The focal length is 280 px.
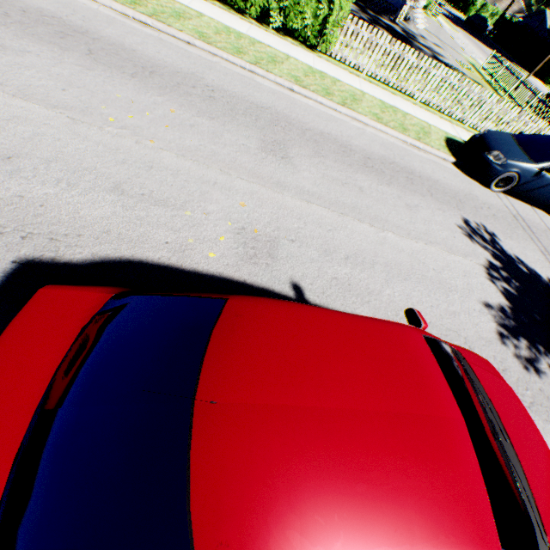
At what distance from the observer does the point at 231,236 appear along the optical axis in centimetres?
403

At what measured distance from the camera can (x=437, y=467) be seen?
1488 millimetres

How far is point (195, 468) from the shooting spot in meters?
1.17

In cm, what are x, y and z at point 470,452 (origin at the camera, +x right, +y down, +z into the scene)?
(119, 108, 167)

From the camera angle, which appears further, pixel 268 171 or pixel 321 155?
pixel 321 155

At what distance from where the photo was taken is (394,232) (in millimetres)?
5547

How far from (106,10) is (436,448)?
9.81m

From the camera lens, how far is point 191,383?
4.52ft

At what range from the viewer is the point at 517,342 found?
16.5ft

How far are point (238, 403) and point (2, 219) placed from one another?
3.53 m

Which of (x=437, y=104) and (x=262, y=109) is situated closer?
(x=262, y=109)

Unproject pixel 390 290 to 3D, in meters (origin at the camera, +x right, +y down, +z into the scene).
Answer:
(1.93, 0.25, 4.60)

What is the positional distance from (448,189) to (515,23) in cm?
5709

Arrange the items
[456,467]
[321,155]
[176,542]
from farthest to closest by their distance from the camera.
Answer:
[321,155] → [456,467] → [176,542]

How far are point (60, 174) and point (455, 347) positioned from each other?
17.0 feet

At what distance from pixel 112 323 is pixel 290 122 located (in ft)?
20.9

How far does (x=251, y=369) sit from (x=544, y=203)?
1186 centimetres

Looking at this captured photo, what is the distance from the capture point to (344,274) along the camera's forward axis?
4.41m

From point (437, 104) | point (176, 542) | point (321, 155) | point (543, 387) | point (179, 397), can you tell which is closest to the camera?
point (176, 542)

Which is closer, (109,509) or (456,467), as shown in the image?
(109,509)

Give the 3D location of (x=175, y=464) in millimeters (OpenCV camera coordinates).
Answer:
(-427, 815, 1183)

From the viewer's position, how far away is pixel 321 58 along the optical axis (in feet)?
31.3

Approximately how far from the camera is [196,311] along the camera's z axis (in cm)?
169
